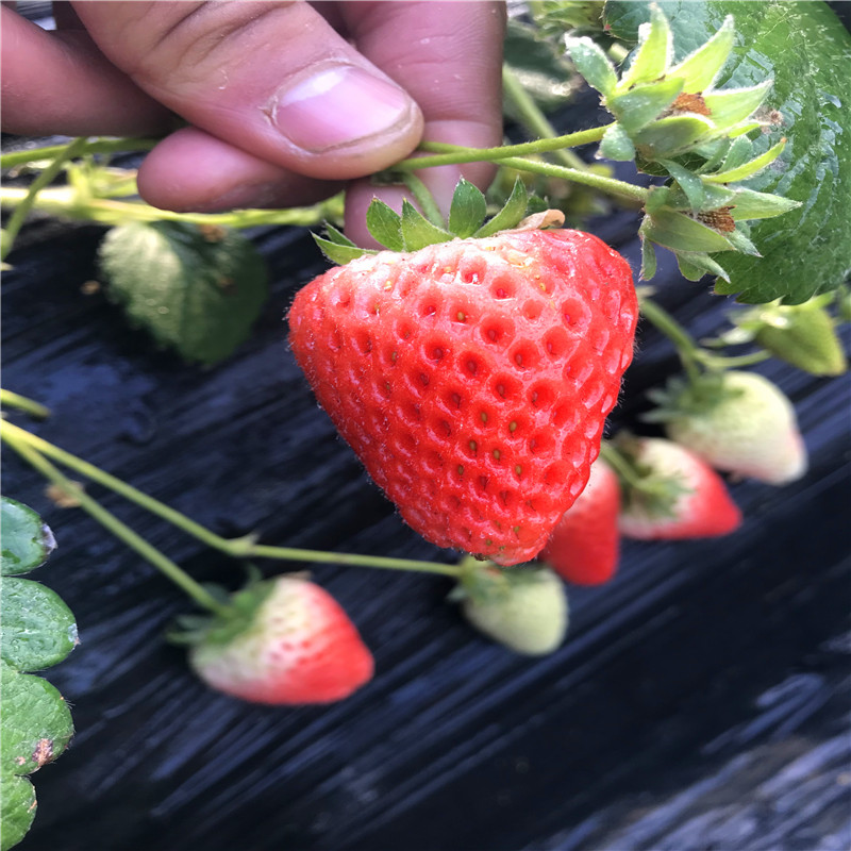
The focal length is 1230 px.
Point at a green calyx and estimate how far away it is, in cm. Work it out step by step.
Position in the image: (429, 227)
Edges: (320, 246), (529, 203)
Apparent span = sqrt((529 - 320)^2 + (246 - 203)^2) = 213 px
True span ≈ 2.7 cm
Distance = focal length * true span / apparent span = 1230 * 2.7 / 213 = 15.6 cm
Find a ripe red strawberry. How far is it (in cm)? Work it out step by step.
Position in the image: (474, 376)
Edges: (293, 350), (615, 398)
Apparent span = sqrt((615 - 293)^2 + (398 - 350)^2) = 326 px
True span ≈ 3.9 cm
Distance = focal length * true span / apparent span = 1230 * 3.9 / 326 = 14.7 cm
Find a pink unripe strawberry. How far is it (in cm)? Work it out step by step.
Position in the image: (283, 646)
Edges: (194, 646), (368, 650)
Apparent span = sqrt((368 - 194)^2 + (650 - 646)^2) = 174 px
True span ≈ 3.2 cm
Distance = focal length * true span / apparent span = 1230 * 3.2 / 174 = 22.6 cm
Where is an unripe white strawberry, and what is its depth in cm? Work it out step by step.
Position in the image: (739, 427)
Edges: (671, 396), (806, 457)
Apparent span = sqrt((806 - 671)^2 + (457 - 396)^2) = 148 px
True span ≈ 3.1 cm
Distance = focal length * true span / apparent span = 1230 * 3.1 / 148 = 25.8 cm
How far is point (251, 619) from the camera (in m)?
0.225
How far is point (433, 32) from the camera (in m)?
0.191
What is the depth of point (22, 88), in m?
0.181
